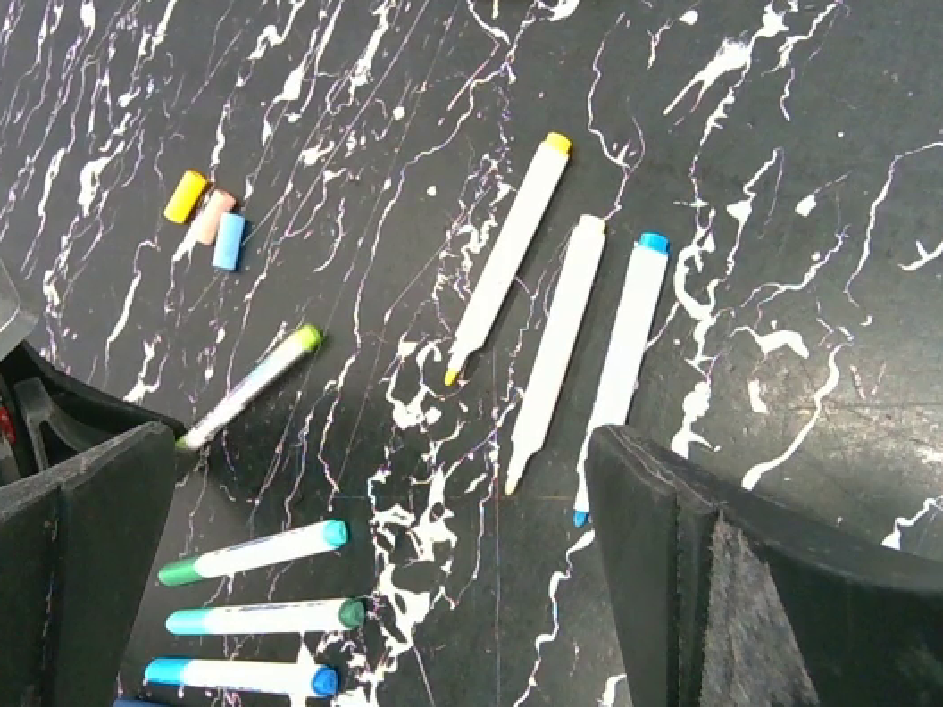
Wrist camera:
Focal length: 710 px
closest to fingertips between the white pen at (588, 238) and the green cap at (350, 613): The white pen.
the yellow cap at (188, 190) forward separation from fingertips along the gripper's pointing direction: 25 cm.
TCP lateral offset to the yellow cap at (188, 190): Left by 12 cm.
